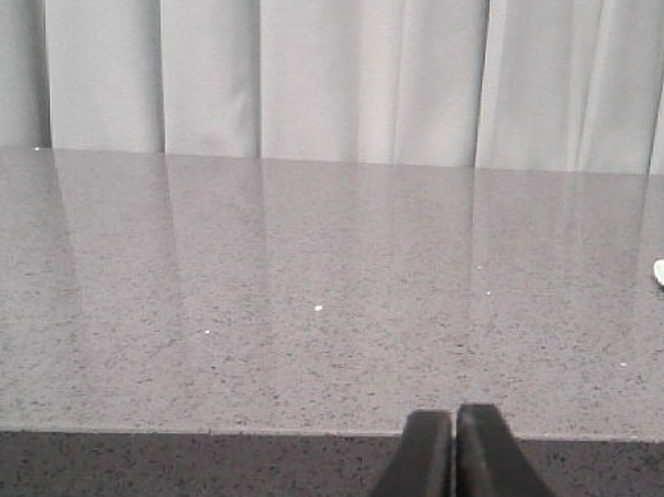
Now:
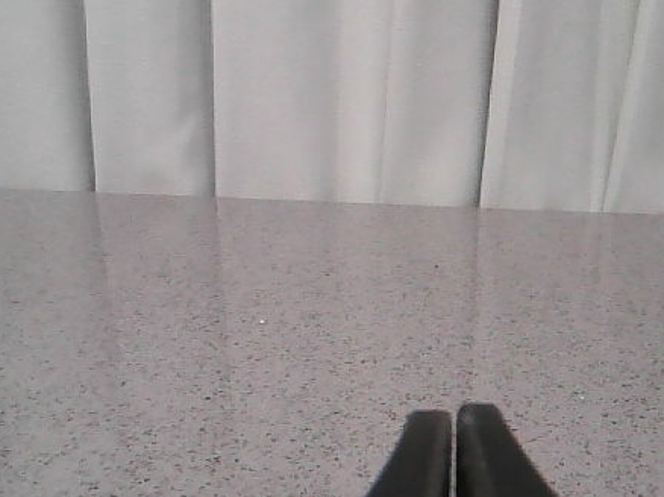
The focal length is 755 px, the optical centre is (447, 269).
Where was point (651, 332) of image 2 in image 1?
[594, 244]
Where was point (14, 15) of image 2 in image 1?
[104, 12]
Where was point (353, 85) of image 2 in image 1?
[372, 68]
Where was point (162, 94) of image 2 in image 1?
[220, 75]
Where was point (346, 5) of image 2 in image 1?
[367, 3]
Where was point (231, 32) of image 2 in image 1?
[275, 25]
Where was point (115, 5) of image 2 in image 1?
[184, 3]
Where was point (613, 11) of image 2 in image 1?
[582, 7]
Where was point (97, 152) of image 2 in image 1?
[167, 122]
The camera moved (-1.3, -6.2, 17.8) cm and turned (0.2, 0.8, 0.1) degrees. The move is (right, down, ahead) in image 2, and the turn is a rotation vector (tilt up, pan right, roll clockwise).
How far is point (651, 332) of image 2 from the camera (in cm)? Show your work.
In image 1: (594, 244)
Lens distortion: small
Corrected for the turn = (594, 244) rotated by (-0.2, -0.8, -0.1) degrees = (583, 246)
Shift in y = 246 − 332 = -86 px
Pixels from centre = 246 − 269 = -23 px
Depth = (focal length × move down − pixels from centre × move ahead) / shift = (755 × (-6.2) − (-23) × 17.8) / (-86) = (-4681 − (-409.4)) / (-86) = -4271.6 / (-86) = 49.7 cm
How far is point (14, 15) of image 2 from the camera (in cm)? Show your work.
In image 1: (104, 12)
Lens distortion: small
Corrected for the turn = (104, 12) rotated by (-0.2, -0.8, -0.1) degrees = (91, 14)
Shift in x = 91 − 14 = 77 px
Pixels from centre = 91 − 447 = -356 px
Depth = (focal length × move right − pixels from centre × move ahead) / shift = (755 × (-1.3) − (-356) × 17.8) / 77 = (-981.5 − (-6336.8)) / 77 = 5355.3 / 77 = 69.5 cm
